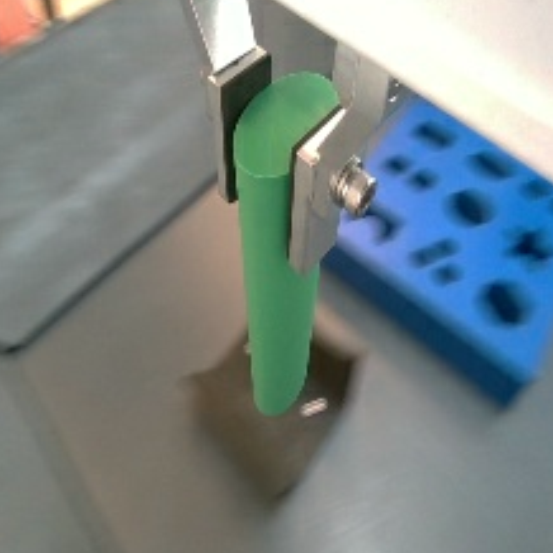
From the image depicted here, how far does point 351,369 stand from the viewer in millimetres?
351

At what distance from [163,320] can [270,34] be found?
14.54 inches

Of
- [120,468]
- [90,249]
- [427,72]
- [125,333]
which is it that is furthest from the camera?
[90,249]

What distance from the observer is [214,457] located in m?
0.367

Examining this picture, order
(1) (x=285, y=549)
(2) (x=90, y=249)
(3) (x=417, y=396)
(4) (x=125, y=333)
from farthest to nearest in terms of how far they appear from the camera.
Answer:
(2) (x=90, y=249) → (4) (x=125, y=333) → (3) (x=417, y=396) → (1) (x=285, y=549)

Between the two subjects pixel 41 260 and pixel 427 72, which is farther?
pixel 41 260

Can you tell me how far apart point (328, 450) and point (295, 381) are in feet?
0.564

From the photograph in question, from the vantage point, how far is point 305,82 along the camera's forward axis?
141mm

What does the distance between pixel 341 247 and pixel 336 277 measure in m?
0.041

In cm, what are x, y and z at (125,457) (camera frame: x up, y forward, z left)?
(-13.0, 36.7, 14.4)

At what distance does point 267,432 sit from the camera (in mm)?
370

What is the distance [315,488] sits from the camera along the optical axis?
35.4 cm

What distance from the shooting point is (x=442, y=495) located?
350 millimetres

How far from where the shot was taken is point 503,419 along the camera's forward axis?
15.08 inches

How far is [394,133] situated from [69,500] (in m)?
0.469

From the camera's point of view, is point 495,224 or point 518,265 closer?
point 518,265

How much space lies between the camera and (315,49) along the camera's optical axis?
2.100 feet

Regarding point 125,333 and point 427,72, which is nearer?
point 427,72

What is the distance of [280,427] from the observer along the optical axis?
0.373 meters

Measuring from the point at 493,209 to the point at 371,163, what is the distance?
0.138 metres

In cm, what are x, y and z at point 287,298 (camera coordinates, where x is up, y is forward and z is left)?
(-0.7, 16.4, -0.5)

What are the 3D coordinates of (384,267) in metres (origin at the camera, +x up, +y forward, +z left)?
(0.007, 0.408, -0.109)

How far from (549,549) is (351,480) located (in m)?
0.162
